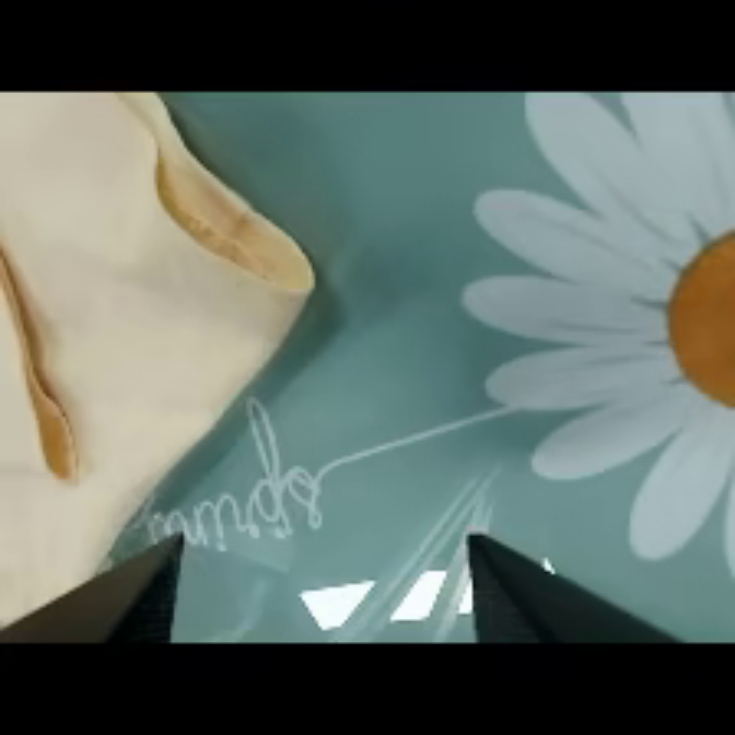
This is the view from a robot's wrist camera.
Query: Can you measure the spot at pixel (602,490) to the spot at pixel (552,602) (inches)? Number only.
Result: 1.7
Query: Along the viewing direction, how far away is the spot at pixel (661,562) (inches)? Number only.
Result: 7.2
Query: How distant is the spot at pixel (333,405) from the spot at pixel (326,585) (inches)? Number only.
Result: 2.8
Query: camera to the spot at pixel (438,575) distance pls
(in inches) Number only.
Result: 8.9
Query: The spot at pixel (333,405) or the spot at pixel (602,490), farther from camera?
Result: spot at pixel (333,405)
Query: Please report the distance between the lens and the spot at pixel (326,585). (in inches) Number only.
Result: 10.0
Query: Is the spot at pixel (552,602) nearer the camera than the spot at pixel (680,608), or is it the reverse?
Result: spot at pixel (552,602)
